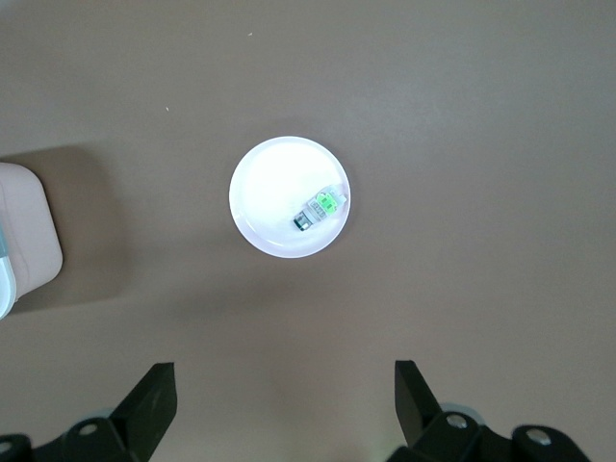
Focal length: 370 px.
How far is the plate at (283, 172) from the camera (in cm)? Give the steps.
Actual size ≈ 18.4 cm
Opposite edges: (289, 137), (289, 257)
Apparent size = 257 - 137 = 120 px
Depth = focal length · actual size / apparent size = 370 · 18.4 / 120 = 56.7 cm
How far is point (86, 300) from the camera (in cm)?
62.9
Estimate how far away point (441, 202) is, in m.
0.572
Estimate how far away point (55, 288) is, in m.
0.628
